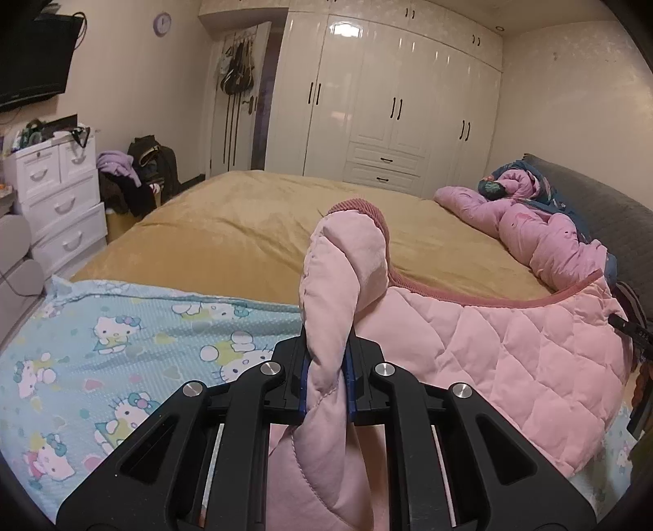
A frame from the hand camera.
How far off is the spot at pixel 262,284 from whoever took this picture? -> 49.6 cm or so.
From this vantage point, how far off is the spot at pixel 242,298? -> The spot at pixel 242,298 sits about 43.1 cm away.
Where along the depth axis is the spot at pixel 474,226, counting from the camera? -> Around 121.5 cm.
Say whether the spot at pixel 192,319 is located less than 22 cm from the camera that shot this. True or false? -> False
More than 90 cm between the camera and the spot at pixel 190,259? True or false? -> False
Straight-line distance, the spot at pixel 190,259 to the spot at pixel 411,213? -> Around 102.1 cm.
